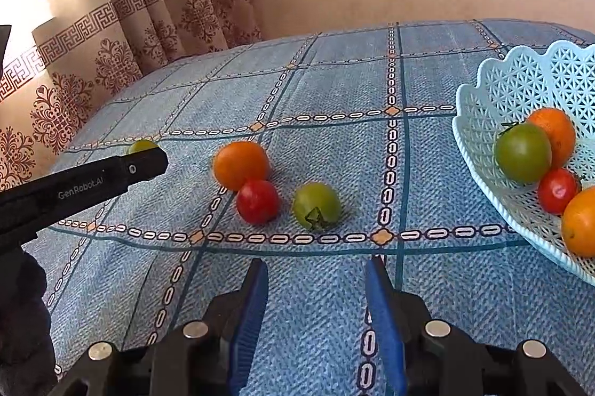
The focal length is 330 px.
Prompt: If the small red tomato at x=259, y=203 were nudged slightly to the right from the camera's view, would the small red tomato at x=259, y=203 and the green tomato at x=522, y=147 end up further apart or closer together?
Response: Closer together.

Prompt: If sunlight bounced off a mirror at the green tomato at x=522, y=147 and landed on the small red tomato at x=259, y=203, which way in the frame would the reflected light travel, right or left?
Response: Left.

